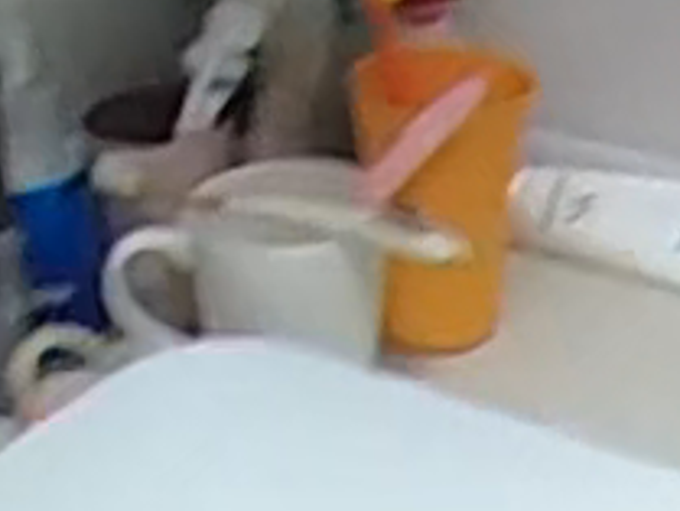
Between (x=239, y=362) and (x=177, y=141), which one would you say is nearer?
(x=239, y=362)

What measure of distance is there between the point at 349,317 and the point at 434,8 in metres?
0.152

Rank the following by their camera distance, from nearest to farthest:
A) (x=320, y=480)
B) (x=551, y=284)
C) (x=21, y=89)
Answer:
(x=320, y=480) < (x=21, y=89) < (x=551, y=284)

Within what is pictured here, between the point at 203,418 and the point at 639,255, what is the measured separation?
32.2 centimetres

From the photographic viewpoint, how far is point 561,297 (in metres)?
0.959

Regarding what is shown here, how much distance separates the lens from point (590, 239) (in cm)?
100.7

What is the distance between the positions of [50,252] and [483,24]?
0.238 meters

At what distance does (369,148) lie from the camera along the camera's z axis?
2.976 ft

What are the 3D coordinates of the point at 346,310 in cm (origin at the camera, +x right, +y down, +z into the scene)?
(0.3, 2.5, 88.9)

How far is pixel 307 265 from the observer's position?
859 millimetres

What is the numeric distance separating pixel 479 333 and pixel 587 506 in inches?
7.64

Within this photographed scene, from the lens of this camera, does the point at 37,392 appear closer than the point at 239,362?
No

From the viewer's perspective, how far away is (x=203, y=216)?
0.864m

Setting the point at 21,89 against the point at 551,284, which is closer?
the point at 21,89

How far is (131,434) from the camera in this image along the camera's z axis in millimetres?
772

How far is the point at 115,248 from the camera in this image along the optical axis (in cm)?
87.5

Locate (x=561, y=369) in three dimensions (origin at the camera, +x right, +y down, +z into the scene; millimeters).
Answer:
(104, 54, 939)

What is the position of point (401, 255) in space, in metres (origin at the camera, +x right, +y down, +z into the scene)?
(0.026, 0.000, 0.848)

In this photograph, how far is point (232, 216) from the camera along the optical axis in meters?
0.858

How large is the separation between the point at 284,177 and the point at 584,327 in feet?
0.552

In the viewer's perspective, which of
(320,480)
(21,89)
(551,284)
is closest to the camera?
(320,480)

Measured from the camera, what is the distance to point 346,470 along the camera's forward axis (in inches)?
29.98

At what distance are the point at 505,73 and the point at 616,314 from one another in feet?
0.508
